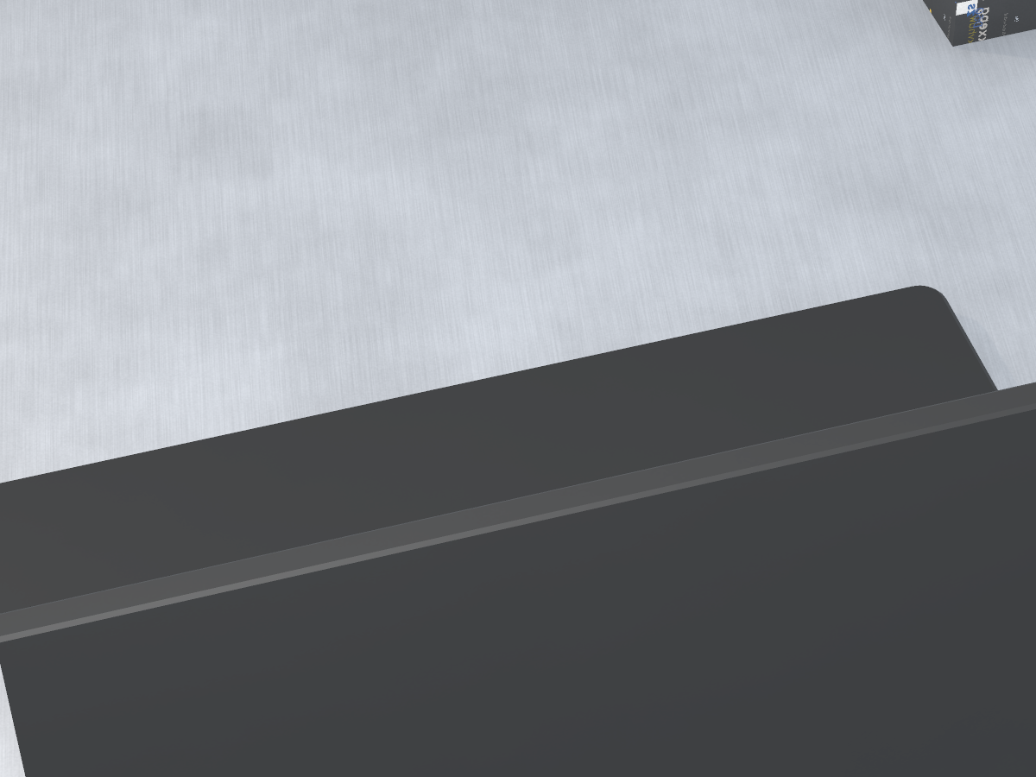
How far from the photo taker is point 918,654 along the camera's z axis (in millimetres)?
799

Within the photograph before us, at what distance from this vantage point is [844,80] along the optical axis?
3.813 ft

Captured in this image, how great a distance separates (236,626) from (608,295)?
397mm

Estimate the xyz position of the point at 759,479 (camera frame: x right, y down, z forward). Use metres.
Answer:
(0.057, 0.022, 0.719)

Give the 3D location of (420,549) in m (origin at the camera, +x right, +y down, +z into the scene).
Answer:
(-0.023, 0.037, 0.703)

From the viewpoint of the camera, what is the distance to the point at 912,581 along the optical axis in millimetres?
772

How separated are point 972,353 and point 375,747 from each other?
35.3 cm

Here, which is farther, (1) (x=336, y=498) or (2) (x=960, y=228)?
(2) (x=960, y=228)

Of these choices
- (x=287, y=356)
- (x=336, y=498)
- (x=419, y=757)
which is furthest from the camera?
(x=287, y=356)

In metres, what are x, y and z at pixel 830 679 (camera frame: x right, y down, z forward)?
(0.082, 0.077, 0.796)

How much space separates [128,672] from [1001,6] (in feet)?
1.899

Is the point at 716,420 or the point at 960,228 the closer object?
the point at 716,420

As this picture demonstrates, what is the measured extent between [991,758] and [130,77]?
19.05 inches

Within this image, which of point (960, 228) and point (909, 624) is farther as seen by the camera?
point (960, 228)

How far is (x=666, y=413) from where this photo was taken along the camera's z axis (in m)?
1.021

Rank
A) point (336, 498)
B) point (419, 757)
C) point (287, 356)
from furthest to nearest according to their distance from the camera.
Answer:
point (287, 356)
point (336, 498)
point (419, 757)

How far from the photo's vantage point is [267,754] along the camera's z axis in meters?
0.748

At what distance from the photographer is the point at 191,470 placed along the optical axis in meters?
1.007

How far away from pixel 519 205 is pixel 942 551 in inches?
15.05

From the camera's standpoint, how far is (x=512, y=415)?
3.353 ft

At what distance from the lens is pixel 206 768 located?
2.447 ft

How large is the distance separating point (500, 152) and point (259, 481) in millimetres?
196

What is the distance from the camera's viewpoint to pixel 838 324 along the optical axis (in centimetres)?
105.0
